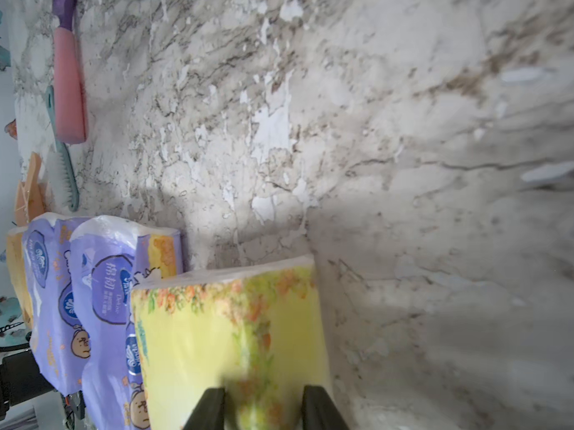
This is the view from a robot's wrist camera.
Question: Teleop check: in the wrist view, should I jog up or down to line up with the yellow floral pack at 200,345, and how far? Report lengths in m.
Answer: 0.017 m up

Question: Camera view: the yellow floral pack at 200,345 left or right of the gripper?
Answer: left

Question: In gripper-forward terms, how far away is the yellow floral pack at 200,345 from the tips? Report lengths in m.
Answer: 0.009 m

